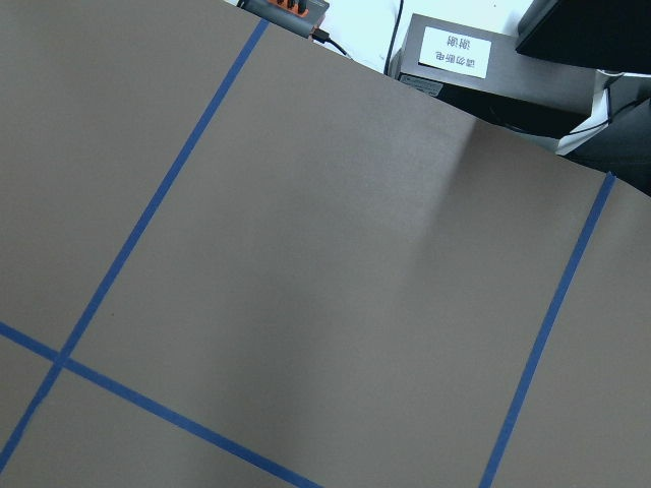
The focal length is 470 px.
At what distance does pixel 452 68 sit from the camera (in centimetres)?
54.1

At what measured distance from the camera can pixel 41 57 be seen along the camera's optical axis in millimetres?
489

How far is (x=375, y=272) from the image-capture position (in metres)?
0.46

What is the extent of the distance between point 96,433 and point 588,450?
1.486 feet

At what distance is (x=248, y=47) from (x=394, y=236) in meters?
0.25

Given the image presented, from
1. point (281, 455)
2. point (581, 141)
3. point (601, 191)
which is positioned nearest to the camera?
point (281, 455)

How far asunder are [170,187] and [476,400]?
0.36 meters

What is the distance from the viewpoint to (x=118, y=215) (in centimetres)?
46.1

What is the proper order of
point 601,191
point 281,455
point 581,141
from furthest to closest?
1. point 581,141
2. point 601,191
3. point 281,455

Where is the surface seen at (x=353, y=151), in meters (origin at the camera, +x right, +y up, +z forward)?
(0.027, 0.093, 0.483)

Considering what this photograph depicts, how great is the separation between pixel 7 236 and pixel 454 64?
1.656 feet

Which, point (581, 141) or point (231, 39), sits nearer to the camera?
point (231, 39)

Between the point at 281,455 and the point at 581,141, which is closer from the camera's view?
the point at 281,455

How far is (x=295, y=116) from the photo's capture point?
48.8cm

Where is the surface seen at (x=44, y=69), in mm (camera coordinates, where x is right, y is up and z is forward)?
(-293, 180, 486)

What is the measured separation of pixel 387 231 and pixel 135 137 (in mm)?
271

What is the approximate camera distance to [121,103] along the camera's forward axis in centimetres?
48.3

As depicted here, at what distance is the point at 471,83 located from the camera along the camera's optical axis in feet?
1.77

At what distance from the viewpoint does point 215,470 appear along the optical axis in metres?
0.42

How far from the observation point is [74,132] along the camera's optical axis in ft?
1.56

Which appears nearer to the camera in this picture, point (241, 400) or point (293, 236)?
point (241, 400)

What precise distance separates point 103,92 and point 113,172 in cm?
8.8

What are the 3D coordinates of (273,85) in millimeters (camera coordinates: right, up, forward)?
(-56, 164, 493)
